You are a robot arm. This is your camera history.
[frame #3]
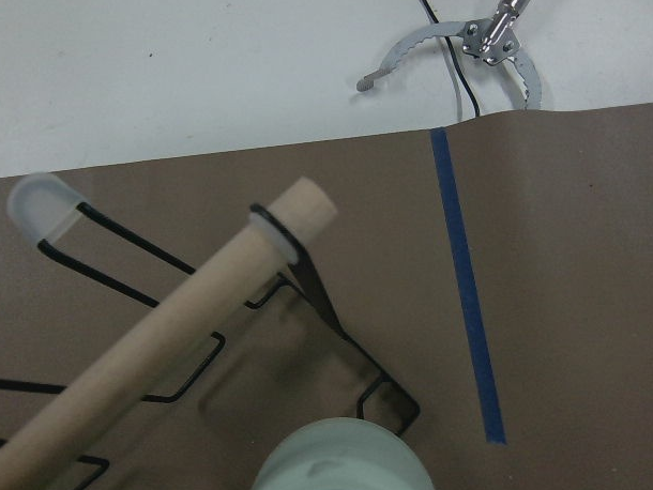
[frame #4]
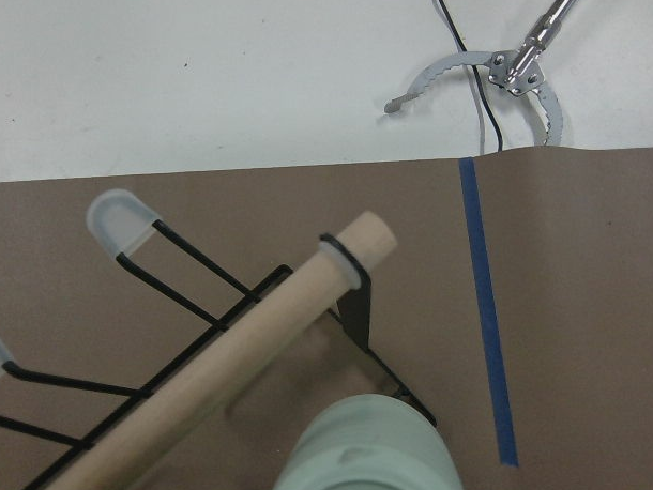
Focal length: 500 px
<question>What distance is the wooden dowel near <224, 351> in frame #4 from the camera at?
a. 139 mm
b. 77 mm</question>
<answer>a</answer>
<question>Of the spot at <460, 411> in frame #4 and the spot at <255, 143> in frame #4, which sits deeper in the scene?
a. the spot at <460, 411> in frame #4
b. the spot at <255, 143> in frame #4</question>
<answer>b</answer>
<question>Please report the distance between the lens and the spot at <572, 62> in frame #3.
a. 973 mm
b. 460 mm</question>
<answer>b</answer>
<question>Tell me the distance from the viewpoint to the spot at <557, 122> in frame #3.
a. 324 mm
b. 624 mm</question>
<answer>a</answer>
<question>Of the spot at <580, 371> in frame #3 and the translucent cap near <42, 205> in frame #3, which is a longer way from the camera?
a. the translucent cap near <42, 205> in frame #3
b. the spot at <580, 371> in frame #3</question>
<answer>b</answer>
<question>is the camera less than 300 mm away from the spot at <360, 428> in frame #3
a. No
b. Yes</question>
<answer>b</answer>
